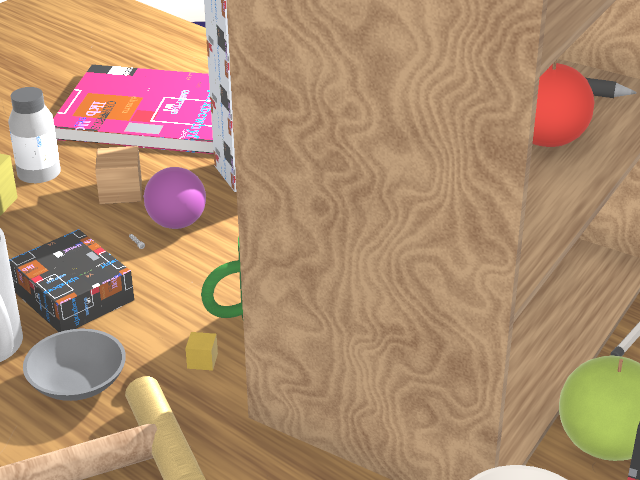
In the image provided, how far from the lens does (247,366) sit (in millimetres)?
918

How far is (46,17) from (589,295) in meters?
0.799

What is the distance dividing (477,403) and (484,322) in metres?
0.067

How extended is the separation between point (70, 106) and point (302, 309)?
1.825 ft

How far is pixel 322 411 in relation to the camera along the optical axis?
89.8cm

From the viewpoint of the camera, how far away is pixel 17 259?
1.061m

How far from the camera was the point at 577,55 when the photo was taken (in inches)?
40.75

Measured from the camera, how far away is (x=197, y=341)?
99.0cm

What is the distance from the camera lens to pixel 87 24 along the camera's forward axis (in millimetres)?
1512

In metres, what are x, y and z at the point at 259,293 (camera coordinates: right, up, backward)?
(-0.042, -0.037, -0.870)

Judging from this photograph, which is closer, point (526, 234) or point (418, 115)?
point (418, 115)

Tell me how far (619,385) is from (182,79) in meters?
0.667

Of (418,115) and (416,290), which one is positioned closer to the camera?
(418,115)

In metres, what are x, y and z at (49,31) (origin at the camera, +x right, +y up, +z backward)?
(-0.323, 0.249, -1.496)

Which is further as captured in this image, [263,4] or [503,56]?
[263,4]

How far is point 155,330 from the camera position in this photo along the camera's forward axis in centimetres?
103.4

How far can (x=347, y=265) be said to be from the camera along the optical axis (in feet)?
2.659

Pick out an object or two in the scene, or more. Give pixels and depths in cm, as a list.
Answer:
- block [118, 175]: 117.2 cm
